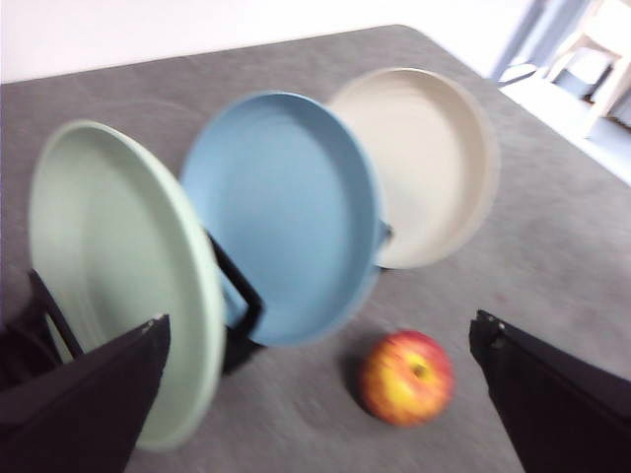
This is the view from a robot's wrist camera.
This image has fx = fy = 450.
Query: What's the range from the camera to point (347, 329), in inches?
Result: 17.1 in.
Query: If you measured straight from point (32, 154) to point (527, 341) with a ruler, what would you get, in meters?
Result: 0.523 m.
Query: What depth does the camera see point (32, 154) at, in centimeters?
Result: 47.5 cm.
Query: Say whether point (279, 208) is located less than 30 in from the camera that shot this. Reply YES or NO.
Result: YES.
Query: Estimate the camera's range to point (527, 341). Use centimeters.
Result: 11.0 cm.
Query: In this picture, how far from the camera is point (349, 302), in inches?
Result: 12.7 in.
